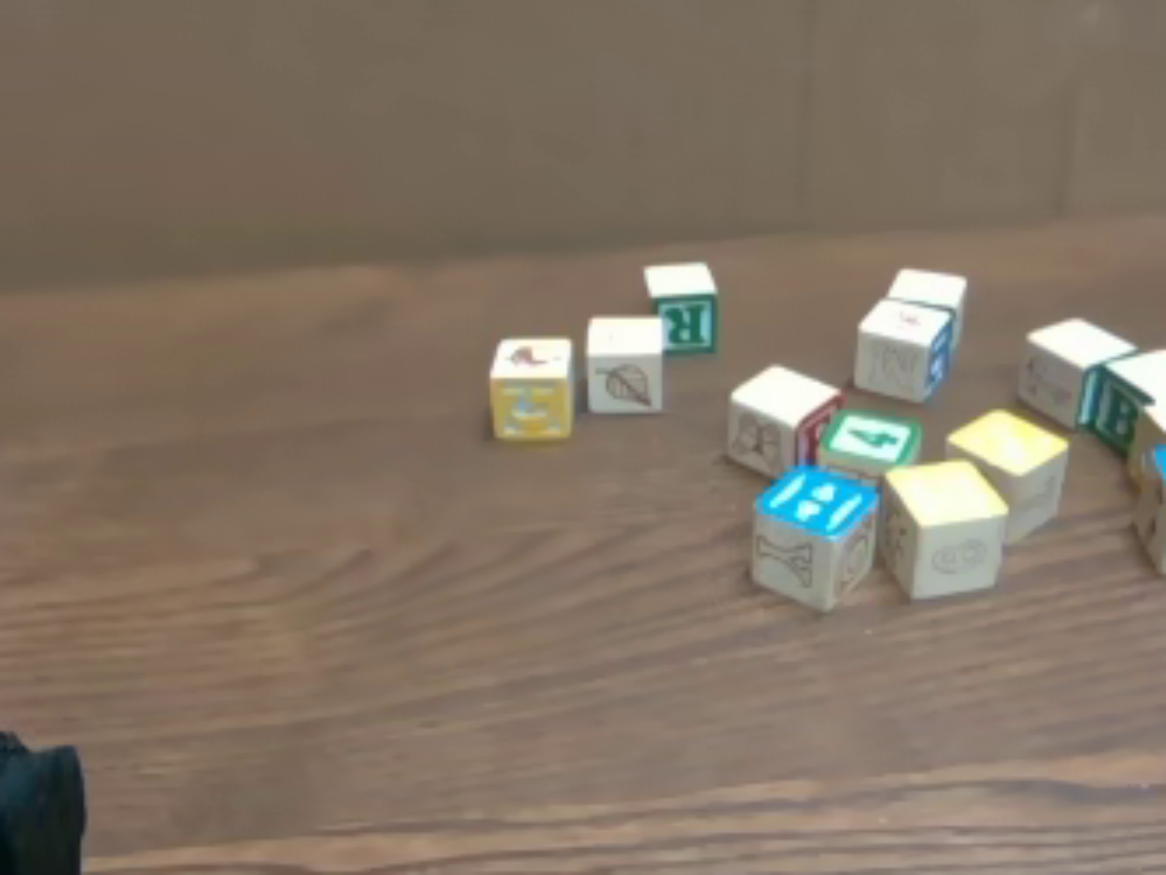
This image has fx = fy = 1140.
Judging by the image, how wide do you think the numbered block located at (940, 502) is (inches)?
1.4 inches
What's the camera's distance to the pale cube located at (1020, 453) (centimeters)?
38.2 centimeters
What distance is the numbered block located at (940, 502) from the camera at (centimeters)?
35.9 centimeters
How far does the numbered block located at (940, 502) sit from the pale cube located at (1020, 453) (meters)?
0.044 meters
